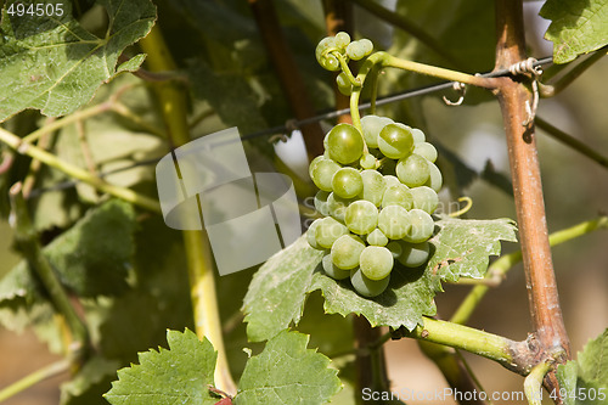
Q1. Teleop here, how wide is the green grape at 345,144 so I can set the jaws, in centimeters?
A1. 1.4 centimeters

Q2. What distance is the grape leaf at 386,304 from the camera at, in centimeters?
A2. 31.4 centimeters

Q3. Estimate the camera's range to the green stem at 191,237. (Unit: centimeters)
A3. 44.4 centimeters

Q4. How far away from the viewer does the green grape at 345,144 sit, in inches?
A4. 12.0 inches

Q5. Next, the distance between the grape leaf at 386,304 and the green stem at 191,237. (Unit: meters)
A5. 0.158 meters

